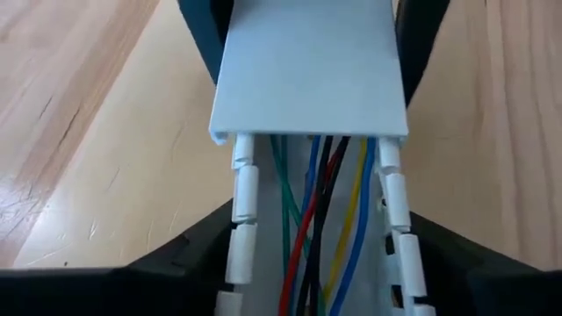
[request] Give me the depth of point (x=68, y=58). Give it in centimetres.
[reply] 18.9 cm
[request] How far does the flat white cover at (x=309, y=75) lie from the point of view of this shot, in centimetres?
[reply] 9.7 cm
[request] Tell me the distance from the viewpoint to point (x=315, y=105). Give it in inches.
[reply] 3.6 in
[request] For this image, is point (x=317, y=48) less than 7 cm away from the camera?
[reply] Nope
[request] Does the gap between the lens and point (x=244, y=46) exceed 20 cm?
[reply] Nope
